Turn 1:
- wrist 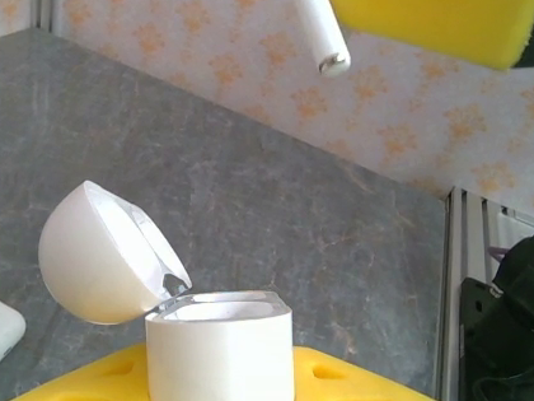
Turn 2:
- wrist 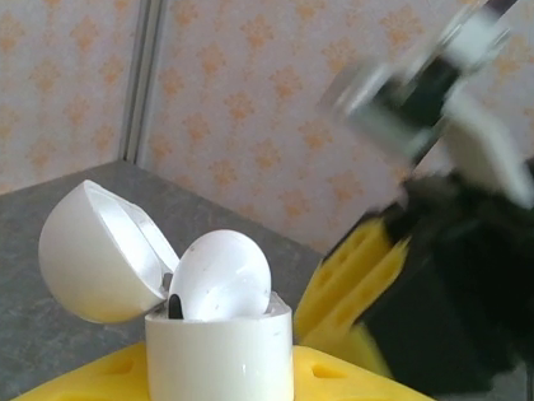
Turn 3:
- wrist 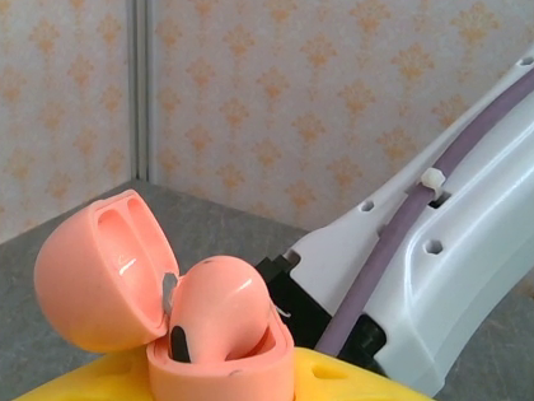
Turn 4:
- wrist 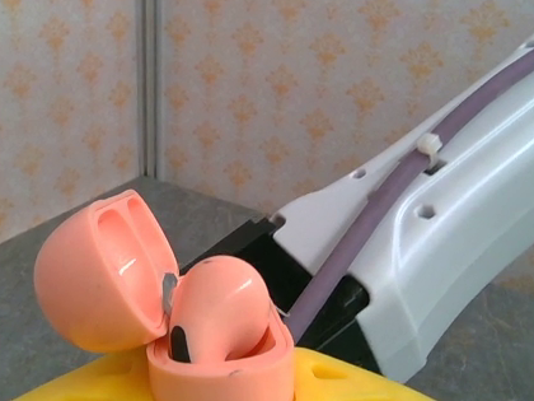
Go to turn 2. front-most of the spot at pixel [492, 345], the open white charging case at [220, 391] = open white charging case at [220, 391]
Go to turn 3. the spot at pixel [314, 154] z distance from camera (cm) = 84.9
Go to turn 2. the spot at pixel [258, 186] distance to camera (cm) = 86.2
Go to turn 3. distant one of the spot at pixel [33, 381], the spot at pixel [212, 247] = spot at pixel [212, 247]
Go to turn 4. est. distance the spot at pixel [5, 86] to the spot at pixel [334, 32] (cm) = 49.4
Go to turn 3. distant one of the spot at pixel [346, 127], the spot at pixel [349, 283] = spot at pixel [346, 127]
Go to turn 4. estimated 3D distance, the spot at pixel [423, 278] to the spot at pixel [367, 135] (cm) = 66.4
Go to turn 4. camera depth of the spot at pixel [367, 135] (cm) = 80.6
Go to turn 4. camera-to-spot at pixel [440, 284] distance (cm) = 17.0
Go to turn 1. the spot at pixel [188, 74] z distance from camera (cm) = 80.7
